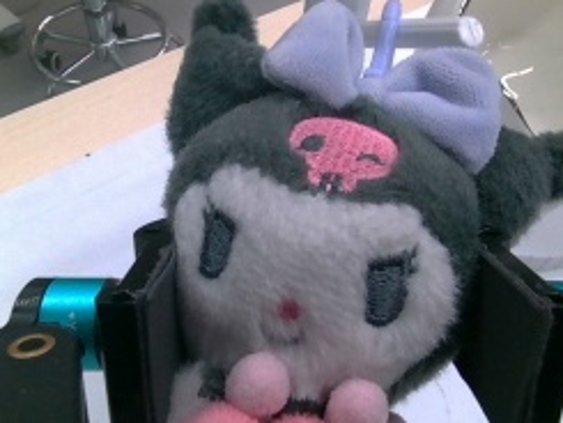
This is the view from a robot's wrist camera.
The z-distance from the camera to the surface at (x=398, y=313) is 3.0 inches.
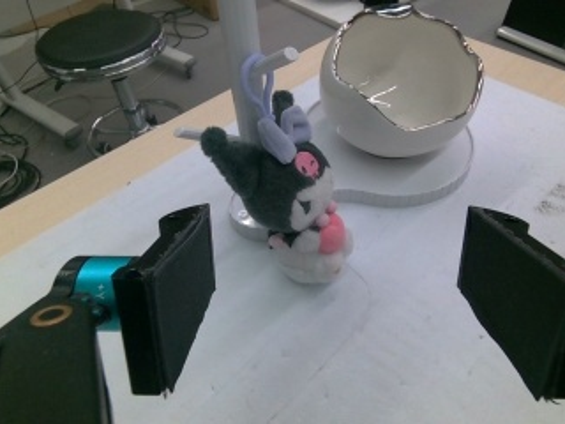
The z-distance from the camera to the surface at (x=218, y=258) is 11.8 inches.
